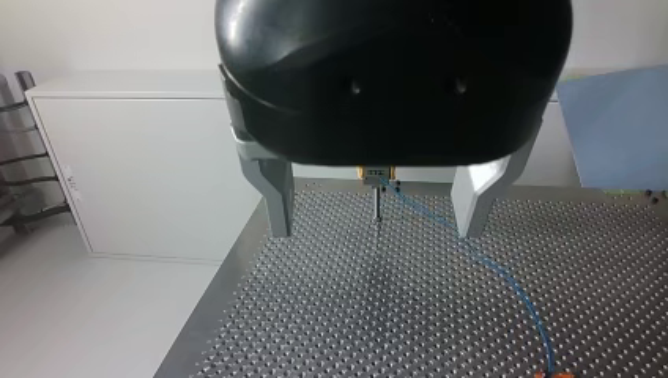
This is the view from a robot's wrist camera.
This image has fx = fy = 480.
Q: Say how far the spot at (358,350) is from the spot at (125,213). I need it in metres.
A: 1.50 meters
Q: Check whether the spot at (358,350) lies at a greater depth than the spot at (331,219).
A: no
Q: Which is closer: the spot at (27,131), the spot at (588,326)?
A: the spot at (588,326)
Q: Could you tell me how far apart the spot at (588,326) and the spot at (141,205) really are, in metres?
A: 1.61 meters
Q: Depth estimate for the spot at (109,79), please. I need it in metres.
A: 1.72 meters
Q: Estimate the camera's range to the spot at (141,205). I need it in metres.
A: 1.83 meters
